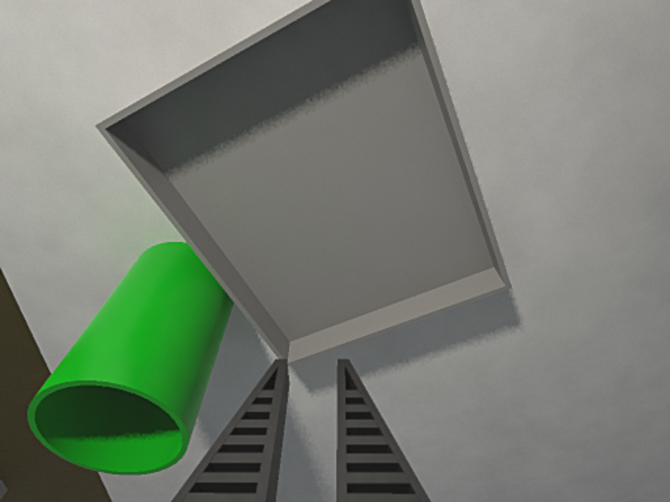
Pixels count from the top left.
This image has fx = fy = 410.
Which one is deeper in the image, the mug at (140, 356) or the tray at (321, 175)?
The tray.
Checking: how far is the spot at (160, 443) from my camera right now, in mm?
220 millimetres.
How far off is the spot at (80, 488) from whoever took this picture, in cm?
203.6 centimetres.
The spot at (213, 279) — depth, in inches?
10.2 inches.
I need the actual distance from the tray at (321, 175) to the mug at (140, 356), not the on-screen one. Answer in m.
0.135 metres.
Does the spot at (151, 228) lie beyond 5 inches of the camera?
Yes.
